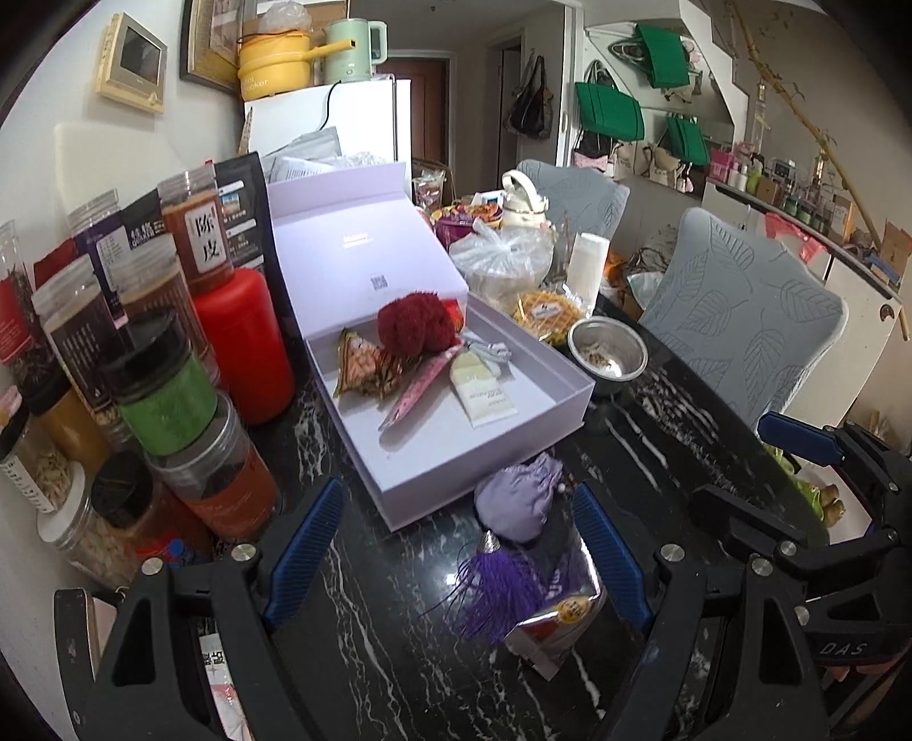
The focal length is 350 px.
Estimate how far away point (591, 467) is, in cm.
31.3
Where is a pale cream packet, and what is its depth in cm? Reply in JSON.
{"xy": [482, 391], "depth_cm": 36.9}
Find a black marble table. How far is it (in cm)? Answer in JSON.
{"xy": [644, 434], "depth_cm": 34.4}
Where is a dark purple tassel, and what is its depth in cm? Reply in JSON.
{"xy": [499, 593], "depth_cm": 21.9}
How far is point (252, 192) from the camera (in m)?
0.325
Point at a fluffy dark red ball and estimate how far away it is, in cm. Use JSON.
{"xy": [419, 322], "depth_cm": 33.6}
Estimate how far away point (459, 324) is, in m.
0.429
